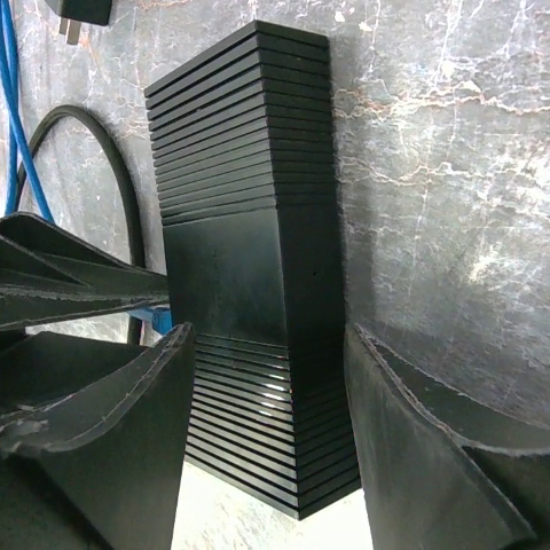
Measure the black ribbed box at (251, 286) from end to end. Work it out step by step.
True span ~ 13.8 cm
Endpoints: (234, 34), (267, 502)
Span in the image = sqrt((267 - 234)**2 + (502 - 34)**2) = 469 px
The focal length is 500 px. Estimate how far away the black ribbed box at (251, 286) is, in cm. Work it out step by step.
Depth = focal length * true span / span in the image = 500 * 13.8 / 469 = 14.7 cm
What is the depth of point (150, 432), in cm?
9.5
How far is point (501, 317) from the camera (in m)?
0.118
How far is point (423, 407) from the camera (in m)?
0.084
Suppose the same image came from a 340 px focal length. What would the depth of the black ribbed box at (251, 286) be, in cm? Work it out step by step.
Depth = focal length * true span / span in the image = 340 * 13.8 / 469 = 10.0 cm
